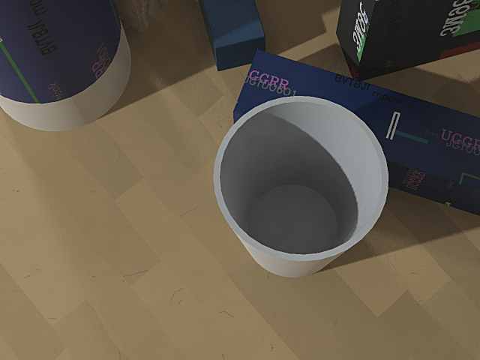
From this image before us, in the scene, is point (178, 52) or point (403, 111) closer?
point (403, 111)

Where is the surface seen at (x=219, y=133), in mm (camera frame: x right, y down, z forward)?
(-12, -28, 475)

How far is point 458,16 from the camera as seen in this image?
0.438 meters

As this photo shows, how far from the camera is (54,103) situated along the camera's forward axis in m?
0.442

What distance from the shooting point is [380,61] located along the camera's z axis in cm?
46.4

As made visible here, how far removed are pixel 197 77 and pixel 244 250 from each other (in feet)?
0.369

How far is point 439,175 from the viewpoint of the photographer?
42.3 cm

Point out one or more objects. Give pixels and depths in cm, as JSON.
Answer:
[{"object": "cup", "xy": [300, 183], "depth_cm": 45.7}]

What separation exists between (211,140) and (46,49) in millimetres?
122

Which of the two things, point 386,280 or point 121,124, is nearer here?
point 386,280

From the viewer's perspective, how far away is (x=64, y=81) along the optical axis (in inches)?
16.64

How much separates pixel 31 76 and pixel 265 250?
0.155m

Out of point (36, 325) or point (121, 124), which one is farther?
point (121, 124)

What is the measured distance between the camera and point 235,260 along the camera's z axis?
0.449m

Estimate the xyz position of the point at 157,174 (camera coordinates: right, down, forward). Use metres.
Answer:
(-0.048, -0.003, 0.467)

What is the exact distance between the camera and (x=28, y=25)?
0.365 metres

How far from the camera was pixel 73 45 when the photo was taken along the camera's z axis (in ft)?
1.310

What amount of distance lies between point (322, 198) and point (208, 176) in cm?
6.8
